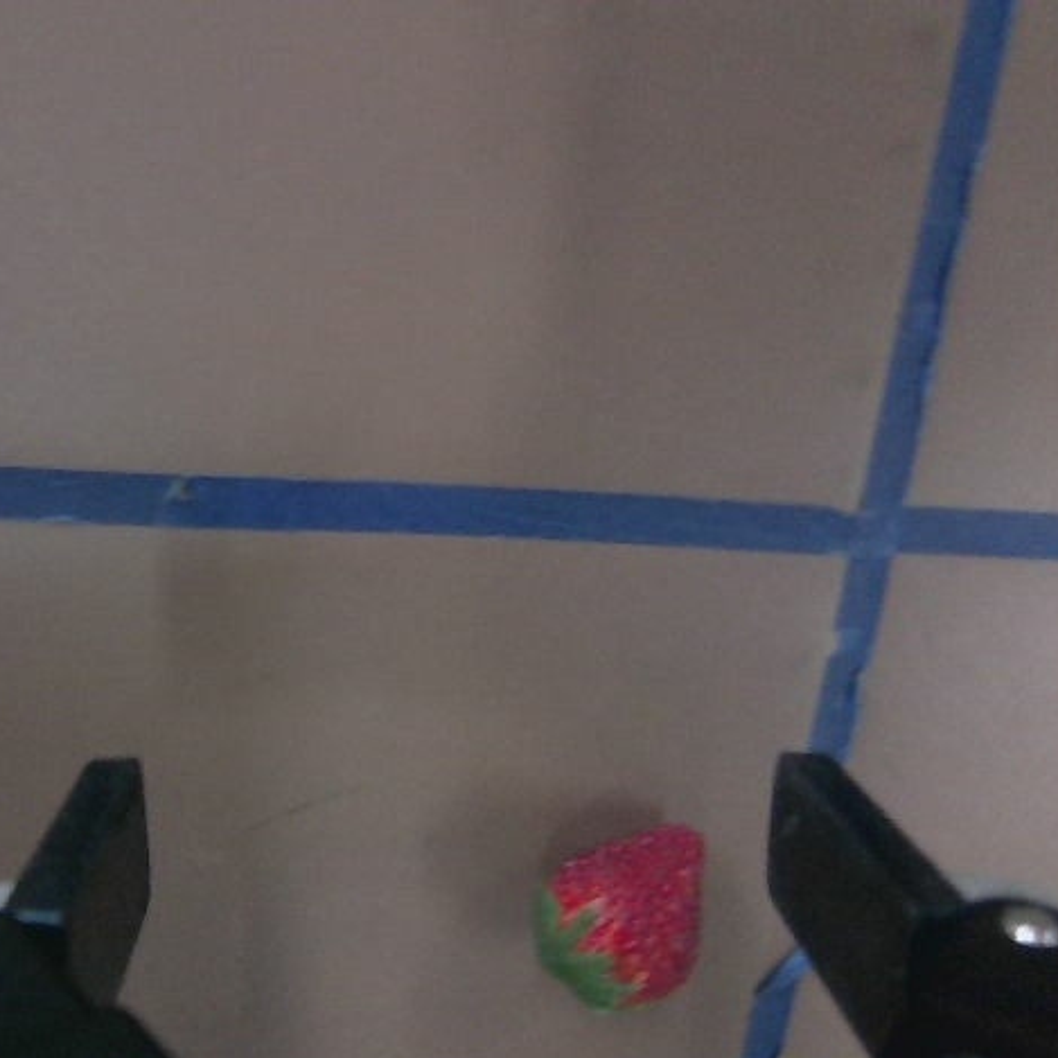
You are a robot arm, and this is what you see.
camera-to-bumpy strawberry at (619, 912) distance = 22.0 cm
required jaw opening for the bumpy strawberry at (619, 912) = 3.5 cm
